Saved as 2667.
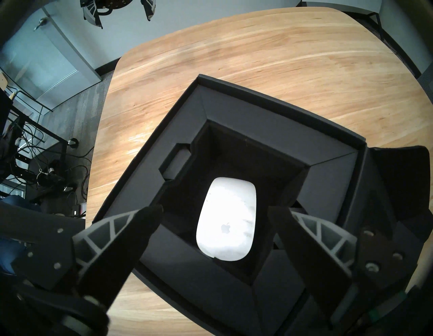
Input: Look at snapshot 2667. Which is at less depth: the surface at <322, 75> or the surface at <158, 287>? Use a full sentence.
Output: Looking at the surface at <322, 75> and the surface at <158, 287>, what sits nearer the lens is the surface at <158, 287>.
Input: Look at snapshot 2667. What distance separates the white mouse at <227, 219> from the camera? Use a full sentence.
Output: Measured from the camera, the white mouse at <227, 219> is 16.4 cm away.
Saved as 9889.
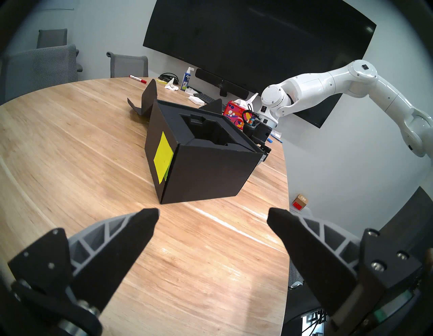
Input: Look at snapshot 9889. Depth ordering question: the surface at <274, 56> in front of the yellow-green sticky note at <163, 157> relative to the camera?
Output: No.
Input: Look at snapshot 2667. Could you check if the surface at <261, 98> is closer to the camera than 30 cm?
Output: Yes.
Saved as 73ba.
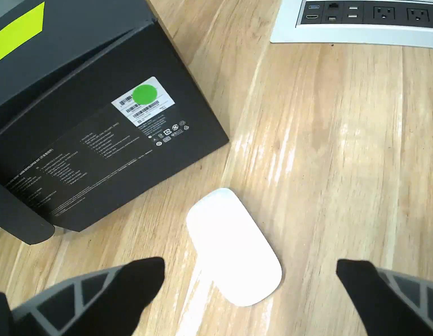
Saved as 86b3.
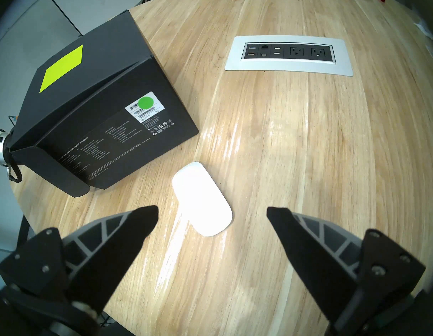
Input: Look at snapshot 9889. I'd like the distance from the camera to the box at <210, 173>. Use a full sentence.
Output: The box at <210, 173> has a depth from the camera of 35.3 cm.
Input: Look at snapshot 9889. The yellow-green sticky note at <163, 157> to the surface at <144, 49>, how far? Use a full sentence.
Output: From the yellow-green sticky note at <163, 157> to the surface at <144, 49> it is 163.9 cm.
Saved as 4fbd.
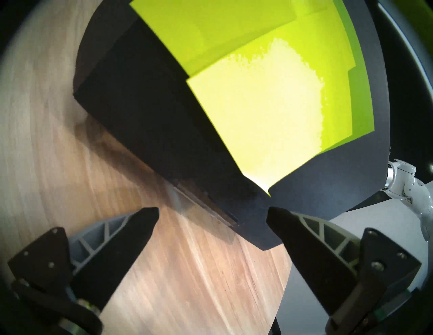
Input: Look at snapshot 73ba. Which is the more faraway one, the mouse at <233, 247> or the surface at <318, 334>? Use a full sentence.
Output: Between the surface at <318, 334> and the mouse at <233, 247>, the one that lies farther from the camera is the mouse at <233, 247>.
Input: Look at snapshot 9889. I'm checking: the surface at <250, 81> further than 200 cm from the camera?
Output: No.
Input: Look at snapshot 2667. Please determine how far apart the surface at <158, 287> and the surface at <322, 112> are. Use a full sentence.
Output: As the crow flies, the surface at <158, 287> to the surface at <322, 112> is 40.9 cm.
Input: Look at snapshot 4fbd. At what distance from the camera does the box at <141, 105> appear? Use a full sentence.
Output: The camera sees the box at <141, 105> at a depth of 7.4 cm.
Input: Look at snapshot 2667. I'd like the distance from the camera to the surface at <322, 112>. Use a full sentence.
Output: The photo places the surface at <322, 112> at a depth of 32.8 cm.
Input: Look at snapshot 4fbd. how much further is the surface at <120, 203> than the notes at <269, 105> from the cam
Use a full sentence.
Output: The difference in camera distance, the surface at <120, 203> minus the notes at <269, 105>, is 3.2 cm.
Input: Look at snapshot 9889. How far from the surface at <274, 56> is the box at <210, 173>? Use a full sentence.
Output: As the crow flies, the box at <210, 173> to the surface at <274, 56> is 116.3 cm.
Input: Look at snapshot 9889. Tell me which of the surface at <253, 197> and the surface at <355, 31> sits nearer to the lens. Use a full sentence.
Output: From the camera's viewpoint, the closer of the surface at <253, 197> and the surface at <355, 31> is the surface at <253, 197>.
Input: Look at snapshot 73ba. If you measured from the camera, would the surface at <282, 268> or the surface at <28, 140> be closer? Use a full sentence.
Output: Of the surface at <282, 268> and the surface at <28, 140>, nearest the camera position is the surface at <28, 140>.
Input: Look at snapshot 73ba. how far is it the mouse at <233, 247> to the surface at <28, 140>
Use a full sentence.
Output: The vector from the mouse at <233, 247> to the surface at <28, 140> has a length of 18.4 cm.
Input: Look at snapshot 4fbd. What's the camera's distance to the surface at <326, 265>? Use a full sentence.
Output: Along the camera's viewing axis, the surface at <326, 265> is 5.9 cm out.
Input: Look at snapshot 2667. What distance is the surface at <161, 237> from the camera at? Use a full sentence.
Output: The surface at <161, 237> has a depth from the camera of 15.2 cm.
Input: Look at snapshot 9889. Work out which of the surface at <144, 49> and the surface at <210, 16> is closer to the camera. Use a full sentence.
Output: Of the two, the surface at <144, 49> and the surface at <210, 16>, the one nearest the camera is the surface at <210, 16>.
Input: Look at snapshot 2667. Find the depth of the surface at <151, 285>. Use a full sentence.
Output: The photo places the surface at <151, 285> at a depth of 13.0 cm.
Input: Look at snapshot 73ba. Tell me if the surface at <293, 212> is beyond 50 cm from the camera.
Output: No.
